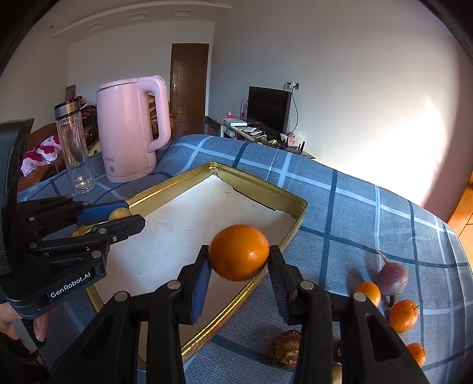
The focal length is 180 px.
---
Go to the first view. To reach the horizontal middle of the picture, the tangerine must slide left.
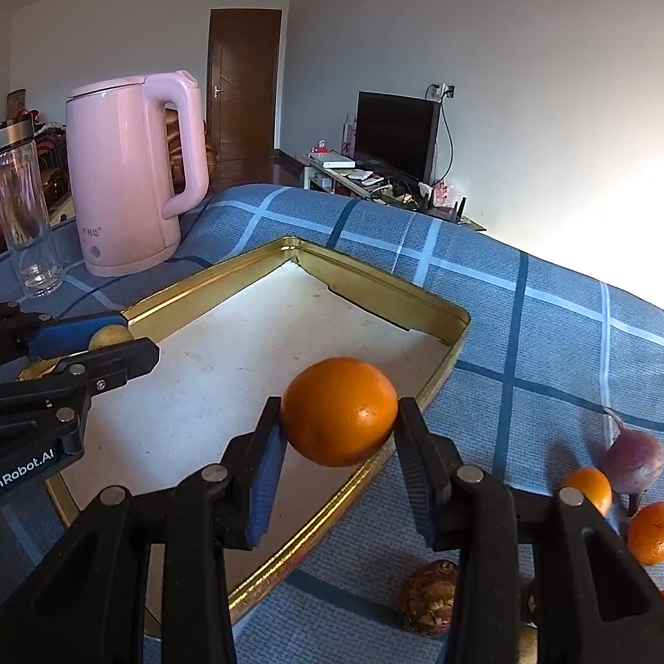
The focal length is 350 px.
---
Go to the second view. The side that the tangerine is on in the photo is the right.
